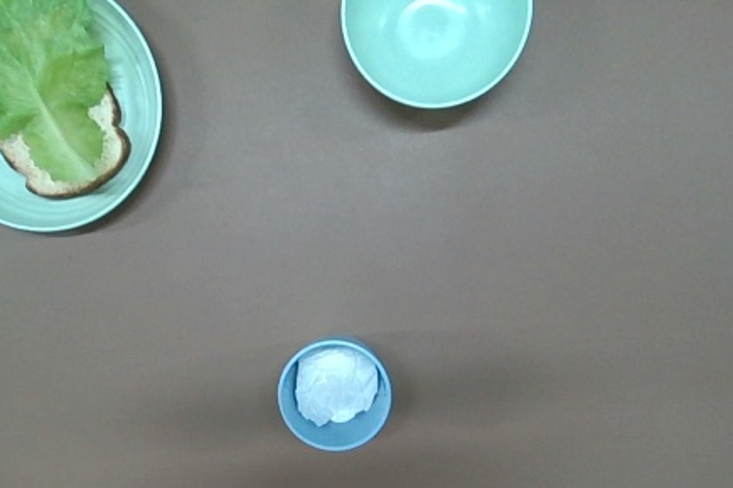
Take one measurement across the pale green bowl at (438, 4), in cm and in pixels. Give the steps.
Actual span ≈ 13.6 cm
Opposite edges: (341, 20), (529, 20)
Span in the image = 529 - 341 = 188 px
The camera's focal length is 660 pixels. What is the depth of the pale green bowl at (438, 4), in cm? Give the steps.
Distance from the camera = focal length × actual span / span in the image = 660 × 13.6 / 188 = 47.7 cm
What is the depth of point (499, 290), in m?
0.54
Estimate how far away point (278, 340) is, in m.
0.56
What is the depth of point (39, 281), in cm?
55.6
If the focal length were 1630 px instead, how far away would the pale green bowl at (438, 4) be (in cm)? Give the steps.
Distance from the camera = focal length × actual span / span in the image = 1630 × 13.6 / 188 = 117.9 cm
